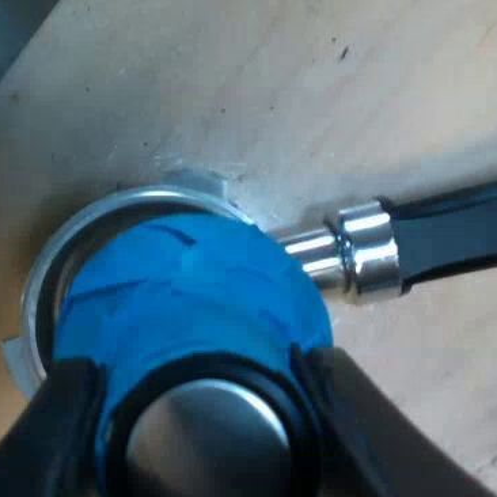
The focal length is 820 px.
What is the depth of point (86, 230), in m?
0.173
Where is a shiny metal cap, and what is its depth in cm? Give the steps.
Position in the image: (209, 461)
Edges: (126, 461), (291, 461)
Span in the image = 291 − 126 = 165 px
Actual span ≈ 1.7 cm
Distance = focal length × actual span / span in the image = 820 × 1.7 / 165 = 8.4 cm
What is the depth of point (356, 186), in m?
0.222
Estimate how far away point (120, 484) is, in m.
0.083
